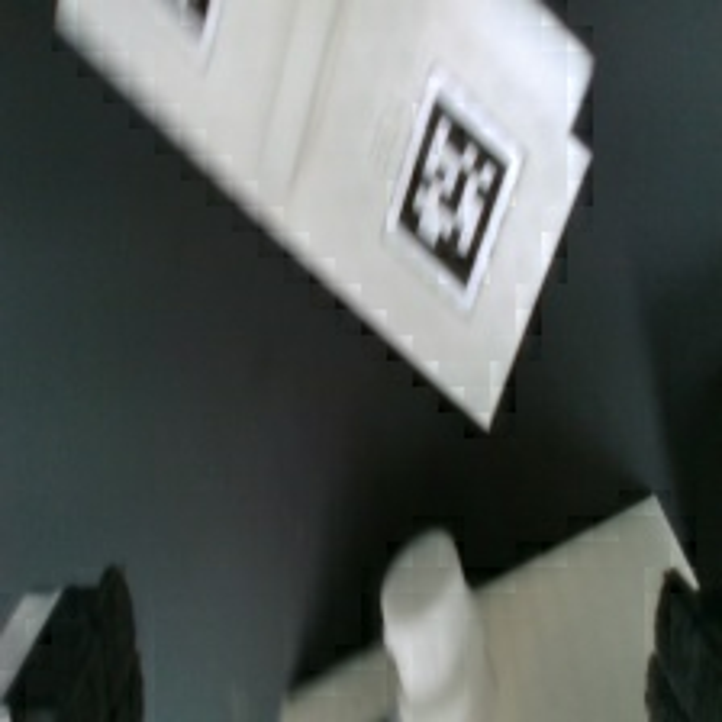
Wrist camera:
pixel x=317, y=588 vs pixel x=314, y=198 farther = Pixel x=317, y=588
pixel x=288, y=362 camera range = 6.0 in
pixel x=288, y=362 to pixel x=91, y=75 straight line = 2.8 in
